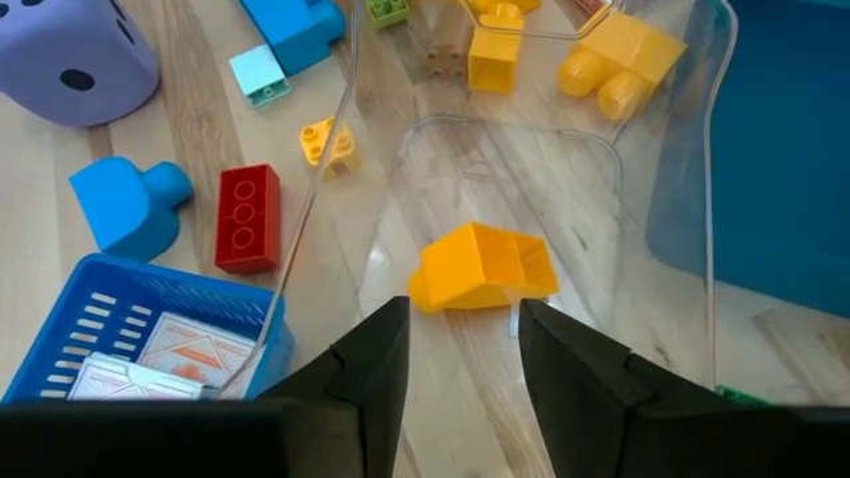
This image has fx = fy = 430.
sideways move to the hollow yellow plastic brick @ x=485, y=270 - 1.7 centimetres to the right
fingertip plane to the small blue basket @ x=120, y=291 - 11.2 centimetres
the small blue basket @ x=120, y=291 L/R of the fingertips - left
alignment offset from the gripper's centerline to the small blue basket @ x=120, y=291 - 17.6 centimetres to the left, then 5.0 centimetres down
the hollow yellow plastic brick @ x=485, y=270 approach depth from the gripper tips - 8.7 centimetres
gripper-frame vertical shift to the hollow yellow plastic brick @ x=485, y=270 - 2.6 centimetres down
